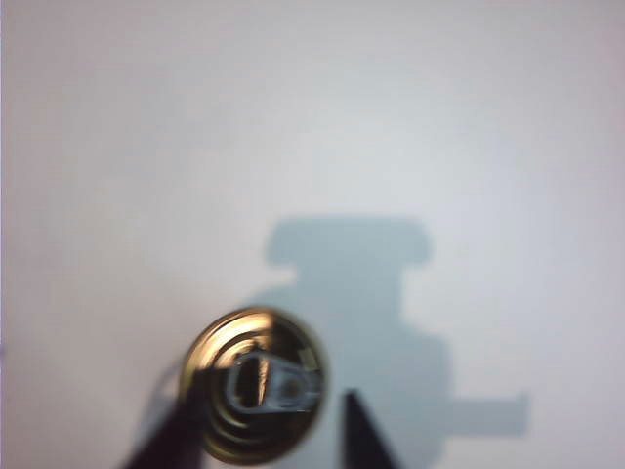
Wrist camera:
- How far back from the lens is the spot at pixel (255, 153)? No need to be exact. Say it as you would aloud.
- twenty-five centimetres
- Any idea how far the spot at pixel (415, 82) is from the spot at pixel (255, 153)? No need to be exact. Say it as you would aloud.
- ten centimetres
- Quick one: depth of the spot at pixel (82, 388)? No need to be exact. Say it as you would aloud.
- twenty-three centimetres
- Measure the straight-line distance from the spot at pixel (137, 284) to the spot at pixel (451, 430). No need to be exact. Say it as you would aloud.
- eighteen centimetres
